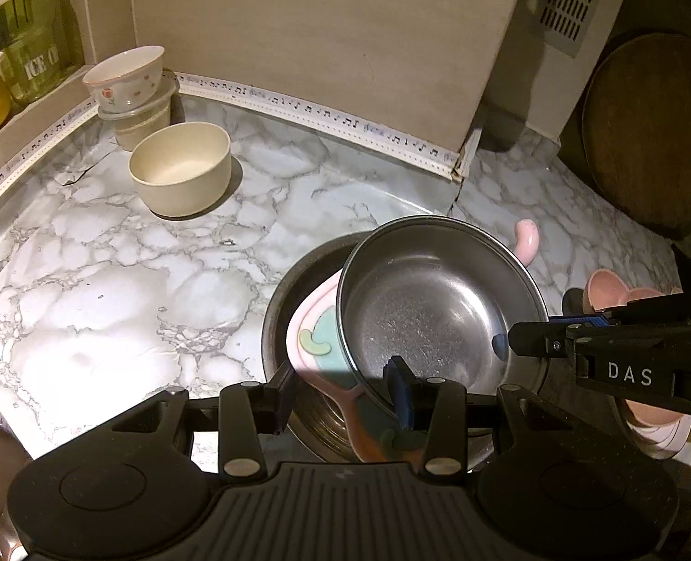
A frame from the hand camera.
what is distance of the spot at (398, 168) to the camera
No need to be exact. Say it as you would aloud.
Thirty-six centimetres.
Length of the straight line joining the flowered bowl at pixel (125, 78) and the spot at (509, 180)? No need to be exact. Say it as you would aloud.
Fifty-three centimetres.
what depth is the shiny steel bowl at pixel (434, 309) at
No need to be exact. Say it as you would aloud.
Twenty centimetres.
What's nearer the camera in this picture, the flowered bowl at pixel (125, 78) or the pink plate at pixel (315, 327)?
The pink plate.
